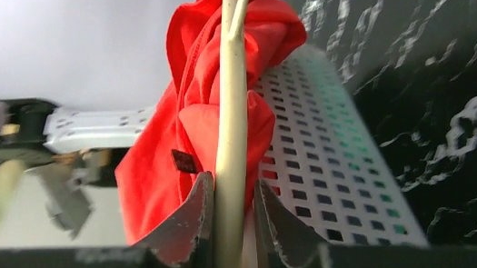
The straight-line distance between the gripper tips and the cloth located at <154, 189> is 14.5 centimeters.
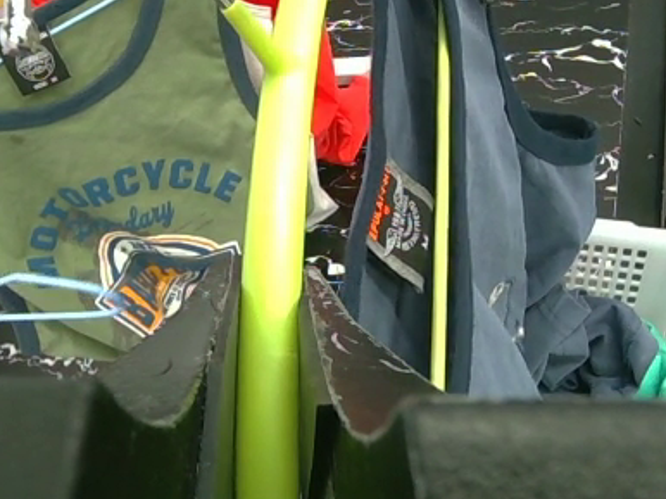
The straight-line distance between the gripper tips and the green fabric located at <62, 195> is 44.4 centimeters.
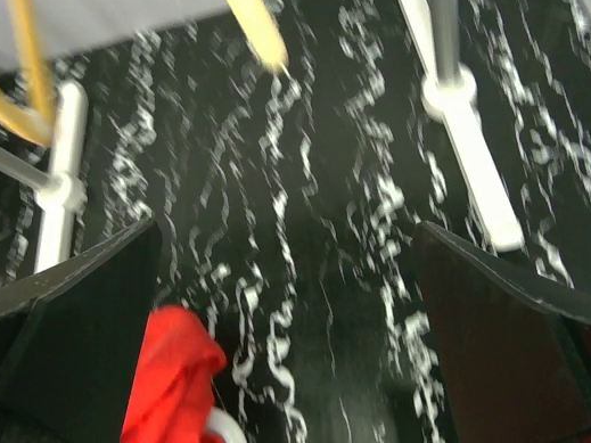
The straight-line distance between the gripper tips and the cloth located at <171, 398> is 24.8 centimeters.
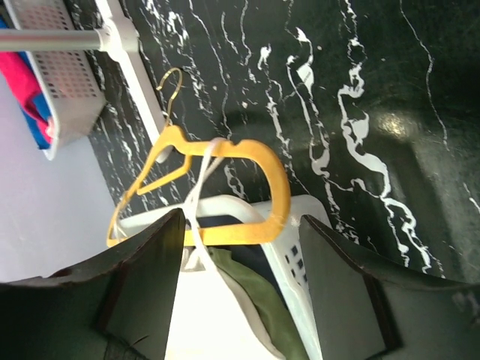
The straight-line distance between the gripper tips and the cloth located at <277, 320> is 9.3 centimeters.
